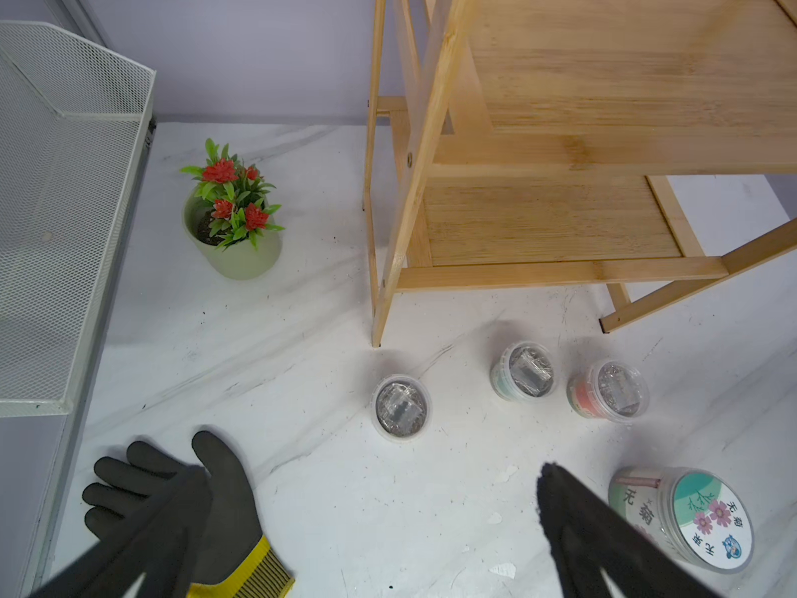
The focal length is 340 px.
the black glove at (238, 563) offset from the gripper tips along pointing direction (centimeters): 13
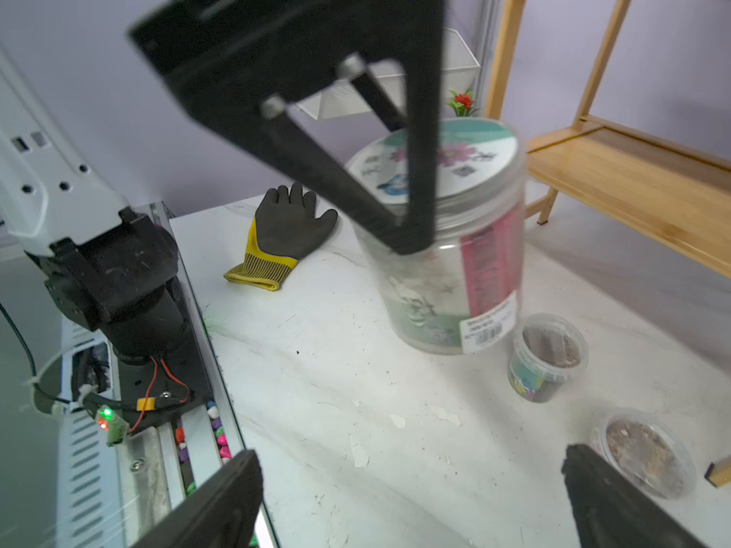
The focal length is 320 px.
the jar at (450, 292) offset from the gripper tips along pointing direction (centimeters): 6
